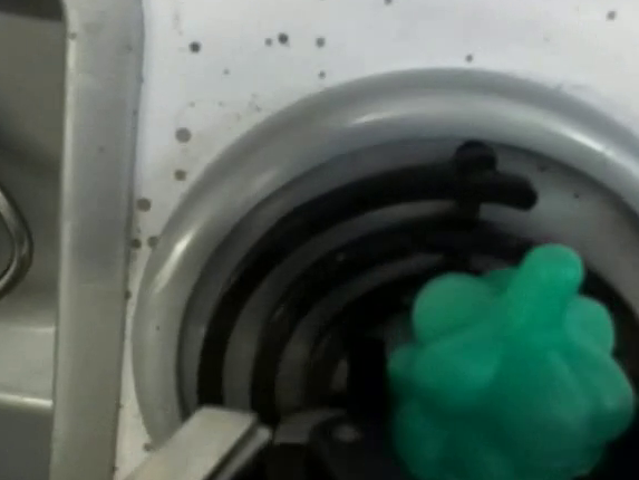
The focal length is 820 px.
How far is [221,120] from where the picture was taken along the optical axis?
16.8 centimetres

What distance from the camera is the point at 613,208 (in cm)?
15.7

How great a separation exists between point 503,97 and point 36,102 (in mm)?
120

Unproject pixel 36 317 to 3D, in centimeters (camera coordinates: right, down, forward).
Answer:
(-7.6, 2.1, 22.2)

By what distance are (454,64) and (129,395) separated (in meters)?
0.105

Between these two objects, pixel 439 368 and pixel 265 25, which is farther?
pixel 265 25

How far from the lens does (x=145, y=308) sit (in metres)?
0.173

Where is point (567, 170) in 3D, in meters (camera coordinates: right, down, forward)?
(0.047, -0.013, 0.156)

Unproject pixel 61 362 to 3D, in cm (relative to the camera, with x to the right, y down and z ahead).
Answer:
(-5.8, 2.8, 18.5)

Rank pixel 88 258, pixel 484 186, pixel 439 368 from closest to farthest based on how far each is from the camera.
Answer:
1. pixel 439 368
2. pixel 484 186
3. pixel 88 258

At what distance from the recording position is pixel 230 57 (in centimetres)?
16.4

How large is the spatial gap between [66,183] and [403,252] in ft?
0.231

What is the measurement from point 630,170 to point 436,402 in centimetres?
6.2

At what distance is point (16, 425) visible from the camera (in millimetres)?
227

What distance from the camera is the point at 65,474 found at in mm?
194

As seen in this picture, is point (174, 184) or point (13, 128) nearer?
point (174, 184)

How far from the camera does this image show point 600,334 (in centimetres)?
13.5

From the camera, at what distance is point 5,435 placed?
0.739 ft

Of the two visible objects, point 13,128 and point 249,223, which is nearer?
point 249,223

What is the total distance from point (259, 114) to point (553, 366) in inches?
3.05

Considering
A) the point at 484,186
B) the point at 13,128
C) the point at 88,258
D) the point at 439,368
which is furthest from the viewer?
the point at 13,128

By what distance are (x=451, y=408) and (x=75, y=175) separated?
92mm

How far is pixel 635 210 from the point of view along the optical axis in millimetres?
157
